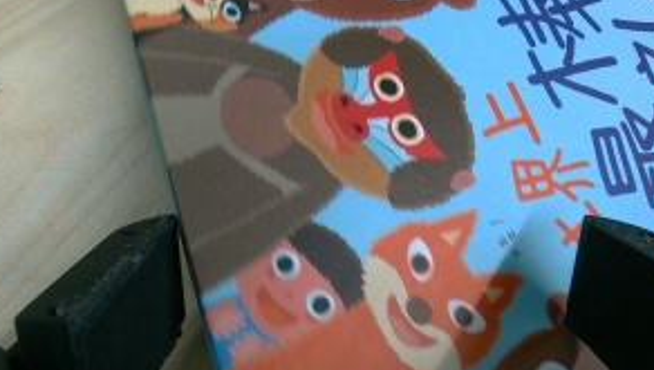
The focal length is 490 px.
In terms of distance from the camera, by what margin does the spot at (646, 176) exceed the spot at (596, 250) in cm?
3.2
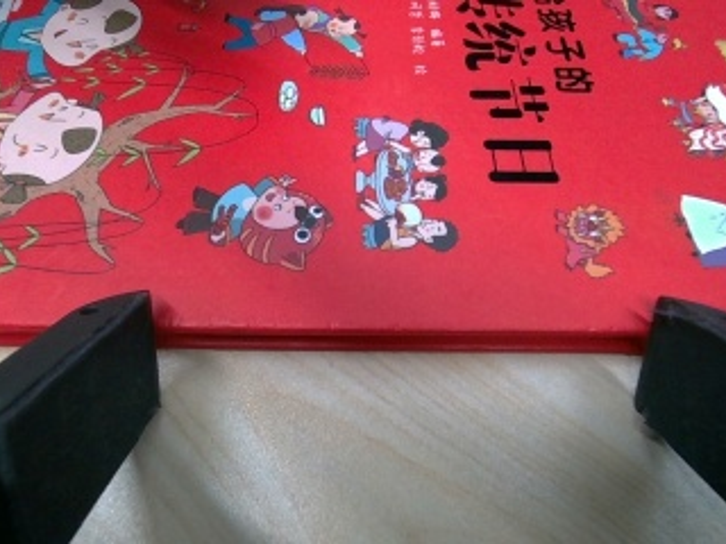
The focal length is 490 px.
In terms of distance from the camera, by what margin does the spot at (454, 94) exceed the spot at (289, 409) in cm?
2.6
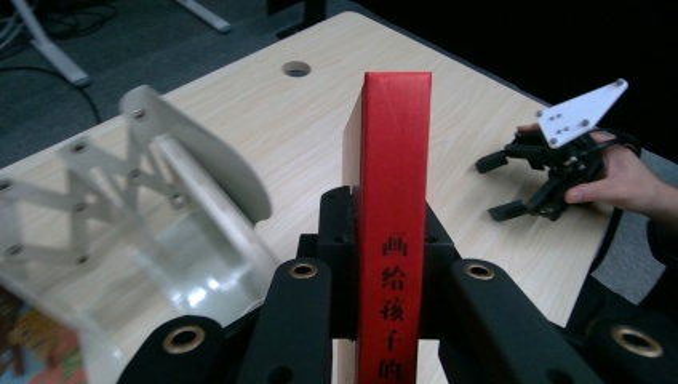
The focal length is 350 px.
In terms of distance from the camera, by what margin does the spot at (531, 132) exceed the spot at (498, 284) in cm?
37.3
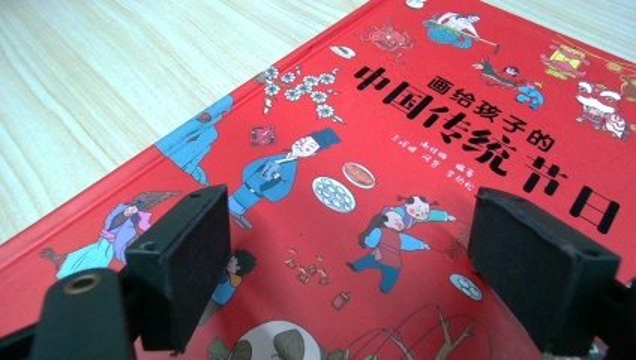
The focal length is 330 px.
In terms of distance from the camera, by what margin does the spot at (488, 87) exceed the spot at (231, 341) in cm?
5.2
